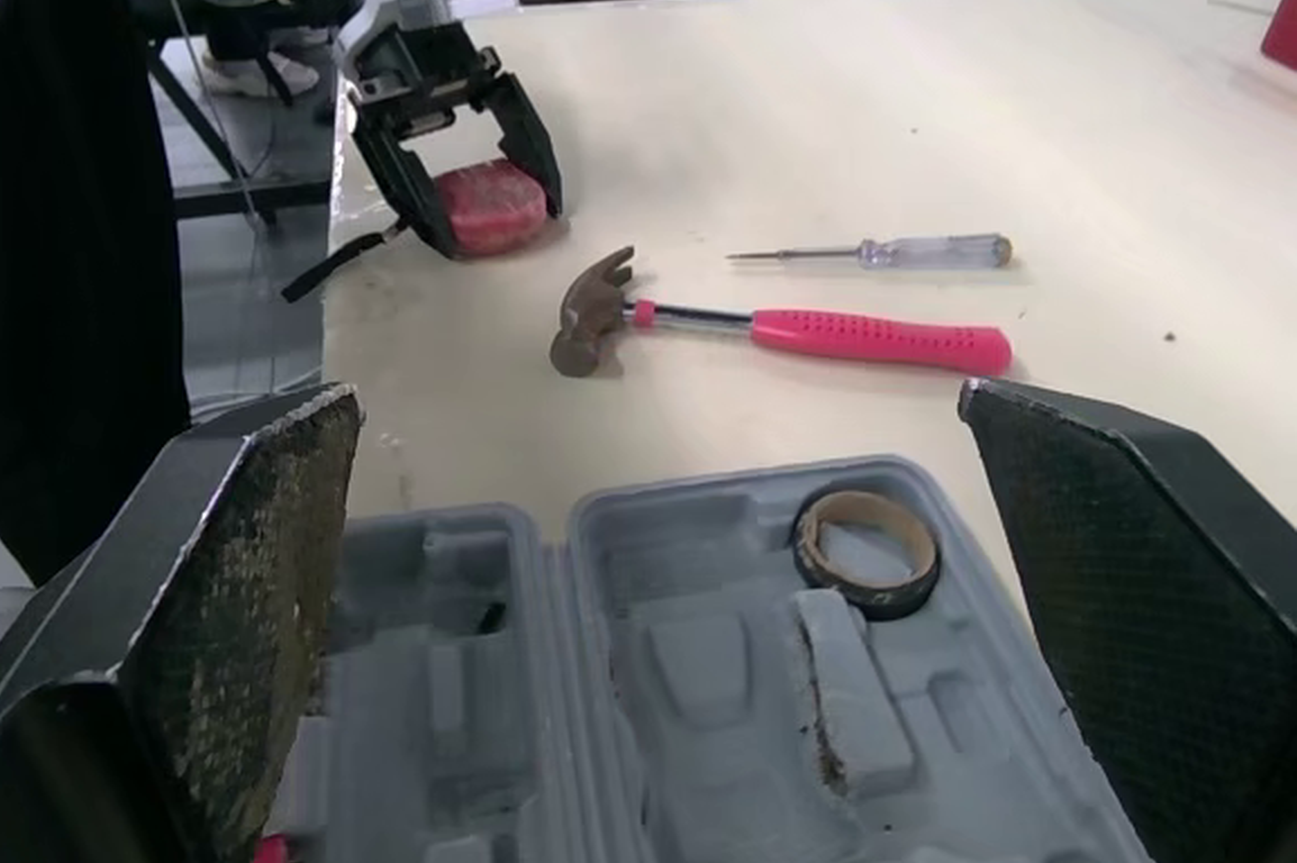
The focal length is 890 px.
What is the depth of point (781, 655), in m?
0.25
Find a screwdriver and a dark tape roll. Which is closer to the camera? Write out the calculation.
Screwdriver: pixel (969, 250), depth ≈ 39.5 cm
Dark tape roll: pixel (859, 509), depth ≈ 27.9 cm
Compare the depths: 27.9 < 39.5
Closer to the camera: dark tape roll
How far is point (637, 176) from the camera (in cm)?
47.1
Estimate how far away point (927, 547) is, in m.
0.27
